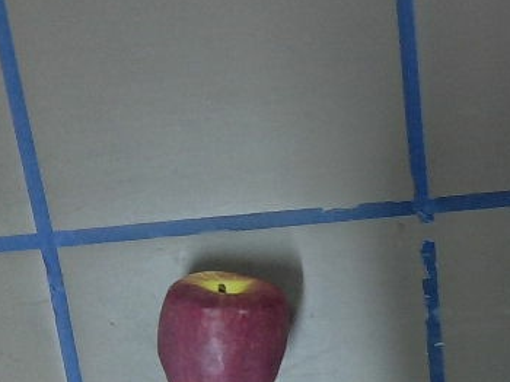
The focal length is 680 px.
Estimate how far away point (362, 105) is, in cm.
41.0
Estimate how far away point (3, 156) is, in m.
0.417
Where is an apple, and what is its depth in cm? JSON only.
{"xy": [222, 334], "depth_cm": 39.0}
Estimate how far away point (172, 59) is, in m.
0.402
